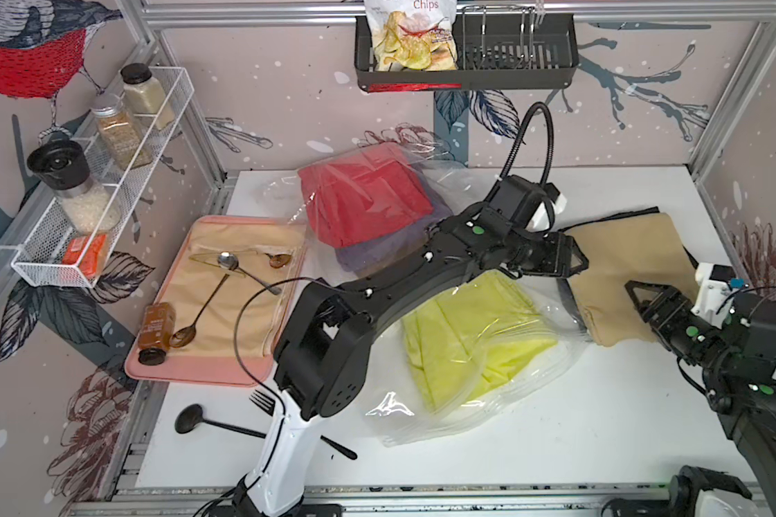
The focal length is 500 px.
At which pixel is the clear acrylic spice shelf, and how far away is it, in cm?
(77, 225), 70.4 cm
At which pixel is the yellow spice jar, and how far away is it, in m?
(145, 97), 0.822 m
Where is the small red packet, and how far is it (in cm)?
(85, 252), 64.6 cm
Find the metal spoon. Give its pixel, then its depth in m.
(227, 259), 1.046 m
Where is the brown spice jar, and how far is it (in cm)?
(120, 134), 75.9 cm
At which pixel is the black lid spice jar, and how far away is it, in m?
(61, 166), 0.648 m
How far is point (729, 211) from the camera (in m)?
1.157
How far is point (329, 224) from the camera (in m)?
1.024
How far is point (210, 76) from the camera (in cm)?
108.2
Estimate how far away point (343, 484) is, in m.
0.811
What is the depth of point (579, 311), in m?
0.934
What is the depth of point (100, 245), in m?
0.688
